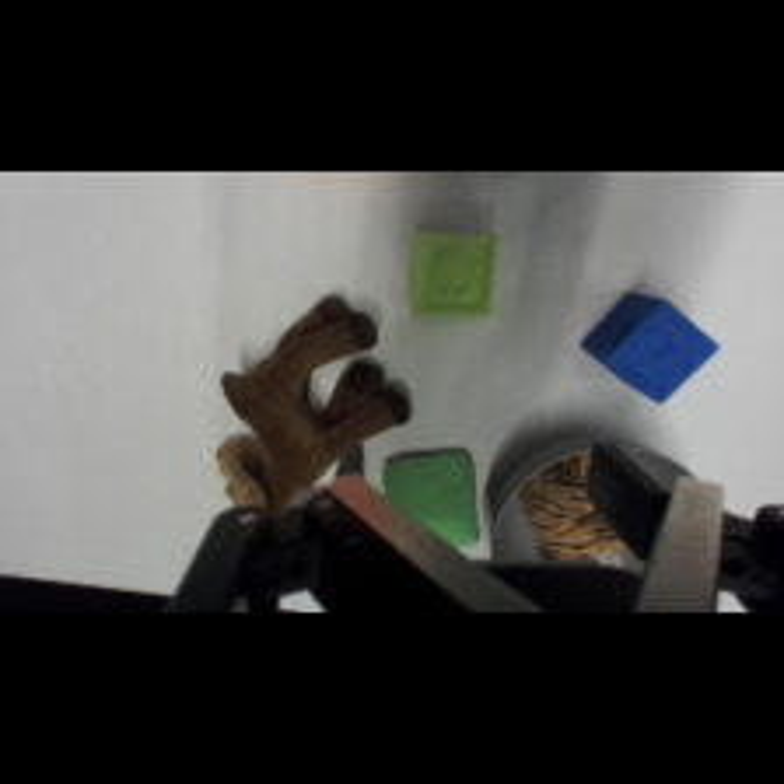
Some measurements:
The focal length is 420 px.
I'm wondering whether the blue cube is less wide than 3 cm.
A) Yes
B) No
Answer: B
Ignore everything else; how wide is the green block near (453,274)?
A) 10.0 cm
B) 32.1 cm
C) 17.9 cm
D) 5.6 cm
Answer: D
